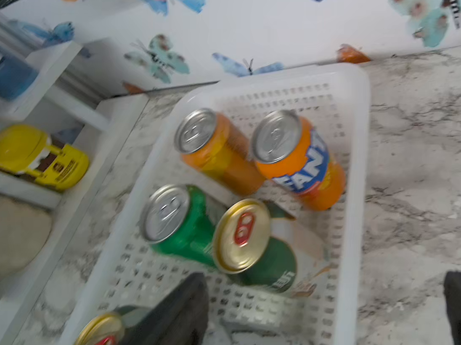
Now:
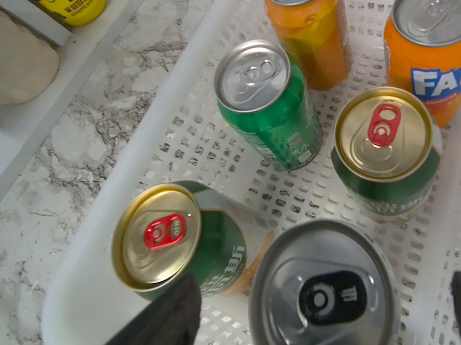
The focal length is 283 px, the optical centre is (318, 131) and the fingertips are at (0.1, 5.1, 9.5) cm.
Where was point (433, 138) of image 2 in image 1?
[273, 229]
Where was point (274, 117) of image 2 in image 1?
[187, 235]
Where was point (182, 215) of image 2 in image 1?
[114, 335]
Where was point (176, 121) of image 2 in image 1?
[124, 257]
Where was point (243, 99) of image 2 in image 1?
[159, 231]
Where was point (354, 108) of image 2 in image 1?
[229, 220]
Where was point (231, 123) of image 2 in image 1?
[157, 250]
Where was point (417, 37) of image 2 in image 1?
[266, 157]
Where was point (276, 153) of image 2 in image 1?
[202, 262]
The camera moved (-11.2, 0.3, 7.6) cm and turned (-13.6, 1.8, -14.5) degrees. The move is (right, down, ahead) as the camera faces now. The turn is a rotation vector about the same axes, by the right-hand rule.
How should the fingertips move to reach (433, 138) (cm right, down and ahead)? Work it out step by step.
In image 1: (273, 229)
Lens distortion: small
With the camera's turn undone = (273, 229) rotated by (13.6, -1.8, 14.5) degrees = (252, 145)
Disparity in x = 252 − 433 = -181 px
Pixels from centre = 252 − 318 = -66 px
Depth = (focal length × move right − pixels from centre × move ahead) / disparity = (283 × (-11.2) − (-66) × 7.6) / (-181) = (-3169.6 − (-501.6)) / (-181) = -2668 / (-181) = 14.7 cm
Right of the camera = (x − centre x) × depth / focal length = (433 − 318) × 14.7 / 283 = 6.0 cm
Down from the camera = (y − centre y) × depth / focal length = (138 − 131) × 14.7 / 283 = 0.4 cm
Offset = (right, down, depth) − fingertips = (6.0, 0.4, 14.7) − (0.1, 5.1, 9.5) = (5.9, -4.7, 5.2) cm
Between the fingers? no
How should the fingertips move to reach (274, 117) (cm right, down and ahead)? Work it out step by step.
In image 1: (187, 235)
Lens distortion: small
With the camera's turn undone = (187, 235) rotated by (13.6, -1.8, 14.5) degrees = (169, 130)
Disparity in x = 169 − 274 = -105 px
Pixels from centre = 169 − 318 = -149 px
Depth = (focal length × move right − pixels from centre × move ahead) / disparity = (283 × (-11.2) − (-149) × 7.6) / (-105) = (-3169.6 − (-1132.4)) / (-105) = -2037.2 / (-105) = 19.4 cm
Right of the camera = (x − centre x) × depth / focal length = (274 − 318) × 19.4 / 283 = -3.0 cm
Down from the camera = (y − centre y) × depth / focal length = (117 − 131) × 19.4 / 283 = -1.0 cm
Offset = (right, down, depth) − fingertips = (-3.0, -1.0, 19.4) − (0.1, 5.1, 9.5) = (-3.1, -6.1, 9.9) cm
Between the fingers? no
